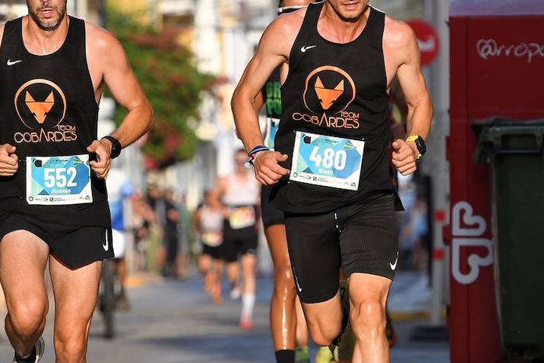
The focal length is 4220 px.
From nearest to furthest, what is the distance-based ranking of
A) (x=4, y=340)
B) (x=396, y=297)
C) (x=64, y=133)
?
1. (x=64, y=133)
2. (x=4, y=340)
3. (x=396, y=297)

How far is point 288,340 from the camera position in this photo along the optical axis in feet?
71.3

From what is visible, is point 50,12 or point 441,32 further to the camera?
point 441,32

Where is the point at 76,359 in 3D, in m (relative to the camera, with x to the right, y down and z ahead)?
(-0.74, 0.68, 16.03)

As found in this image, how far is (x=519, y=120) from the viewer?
20.6m

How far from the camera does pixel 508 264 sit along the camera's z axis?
65.6 ft

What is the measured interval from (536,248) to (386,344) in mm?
4540

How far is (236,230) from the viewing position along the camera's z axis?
47.4m

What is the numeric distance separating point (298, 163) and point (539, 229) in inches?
163

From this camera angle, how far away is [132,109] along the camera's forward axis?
1647 cm

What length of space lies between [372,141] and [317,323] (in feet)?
3.30

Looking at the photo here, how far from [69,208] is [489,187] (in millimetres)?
5631

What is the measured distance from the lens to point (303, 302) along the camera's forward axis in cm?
1645

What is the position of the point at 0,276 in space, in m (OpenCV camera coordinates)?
(-1.05, 0.36, 16.22)

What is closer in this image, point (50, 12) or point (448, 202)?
point (50, 12)

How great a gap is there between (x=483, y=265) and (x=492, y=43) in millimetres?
1177

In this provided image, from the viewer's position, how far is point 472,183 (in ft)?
70.0

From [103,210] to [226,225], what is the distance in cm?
3398

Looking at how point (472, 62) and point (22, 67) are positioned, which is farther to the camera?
point (472, 62)

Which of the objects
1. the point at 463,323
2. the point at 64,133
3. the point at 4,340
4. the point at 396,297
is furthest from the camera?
the point at 396,297

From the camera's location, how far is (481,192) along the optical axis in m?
21.3

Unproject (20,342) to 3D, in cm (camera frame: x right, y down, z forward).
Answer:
(-97, 62, 1621)

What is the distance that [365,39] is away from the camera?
1593 cm
